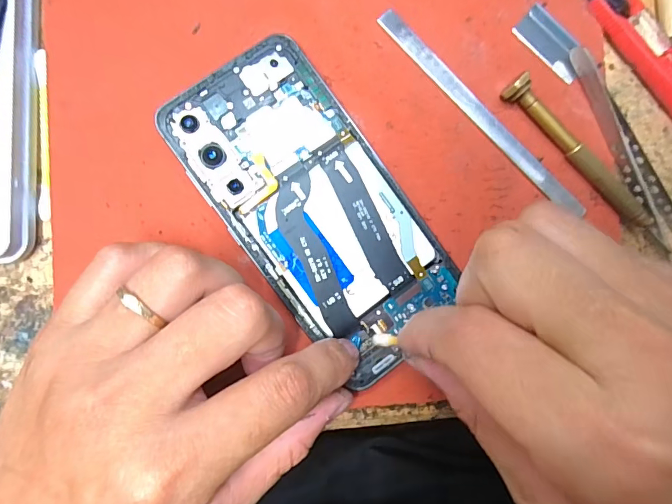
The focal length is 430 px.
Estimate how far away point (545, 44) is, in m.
0.20
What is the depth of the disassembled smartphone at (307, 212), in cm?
18.7
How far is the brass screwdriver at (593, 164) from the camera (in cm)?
20.1
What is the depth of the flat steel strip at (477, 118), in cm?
20.0
